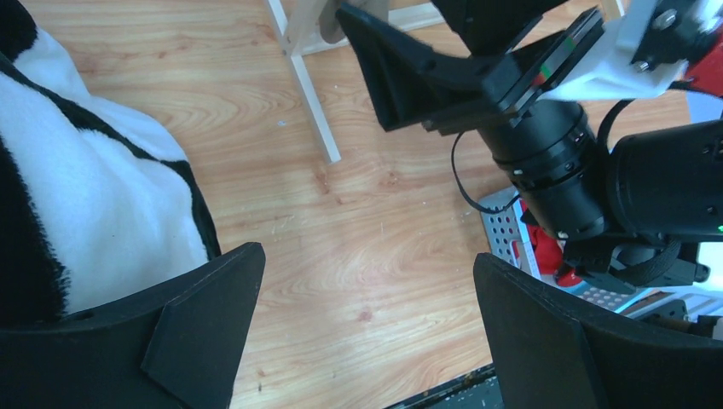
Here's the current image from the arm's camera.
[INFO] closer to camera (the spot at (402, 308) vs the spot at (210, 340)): The spot at (210, 340).
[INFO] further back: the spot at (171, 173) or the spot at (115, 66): The spot at (115, 66).
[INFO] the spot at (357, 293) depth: 442 millimeters.
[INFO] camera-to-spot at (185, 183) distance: 220 millimeters.
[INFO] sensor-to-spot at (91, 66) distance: 351 millimeters.
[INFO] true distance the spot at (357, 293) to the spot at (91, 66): 361 millimeters.
